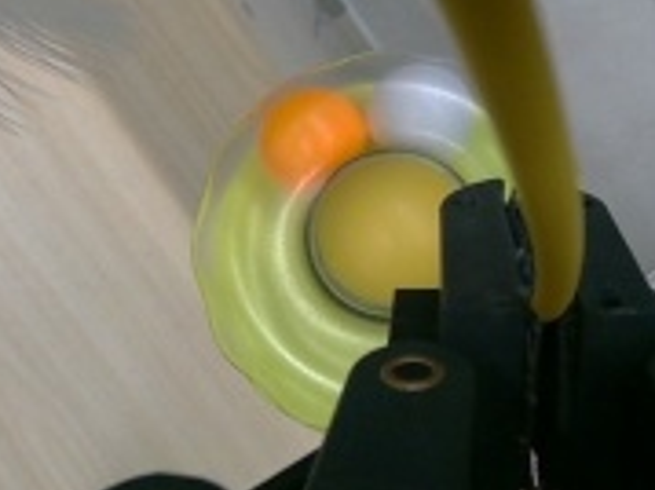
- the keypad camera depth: no keypad visible
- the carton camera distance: no carton in this image
